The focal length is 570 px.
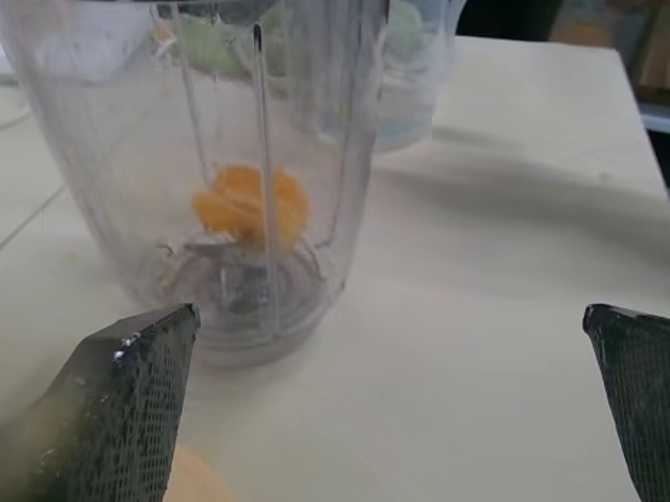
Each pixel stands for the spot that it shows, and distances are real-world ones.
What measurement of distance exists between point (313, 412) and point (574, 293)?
0.488ft

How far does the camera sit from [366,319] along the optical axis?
0.268m

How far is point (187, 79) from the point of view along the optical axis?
0.461ft

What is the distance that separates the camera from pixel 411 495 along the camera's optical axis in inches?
7.78

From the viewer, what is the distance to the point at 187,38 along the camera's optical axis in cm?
13.3

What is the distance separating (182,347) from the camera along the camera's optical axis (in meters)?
0.091

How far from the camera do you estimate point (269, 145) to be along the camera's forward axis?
0.168 meters

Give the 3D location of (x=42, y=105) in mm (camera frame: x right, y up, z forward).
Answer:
(-79, 39, 153)

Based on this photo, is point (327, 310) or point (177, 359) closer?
point (177, 359)

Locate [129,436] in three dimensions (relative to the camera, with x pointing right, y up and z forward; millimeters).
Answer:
(-25, -22, 66)

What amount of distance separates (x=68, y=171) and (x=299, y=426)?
0.125 metres

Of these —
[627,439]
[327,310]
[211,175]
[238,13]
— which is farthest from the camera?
[327,310]

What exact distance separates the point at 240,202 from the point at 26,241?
19.5cm

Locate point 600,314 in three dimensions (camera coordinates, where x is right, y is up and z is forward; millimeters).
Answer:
(44, -11, 92)

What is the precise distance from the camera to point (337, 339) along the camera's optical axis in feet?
0.848

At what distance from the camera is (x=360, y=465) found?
0.679ft

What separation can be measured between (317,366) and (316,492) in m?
0.061

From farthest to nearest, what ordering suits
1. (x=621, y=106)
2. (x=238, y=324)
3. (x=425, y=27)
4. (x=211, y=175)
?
(x=621, y=106) → (x=425, y=27) → (x=238, y=324) → (x=211, y=175)

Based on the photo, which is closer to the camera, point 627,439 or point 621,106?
point 627,439

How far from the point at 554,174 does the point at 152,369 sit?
35.2cm

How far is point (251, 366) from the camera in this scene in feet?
0.801
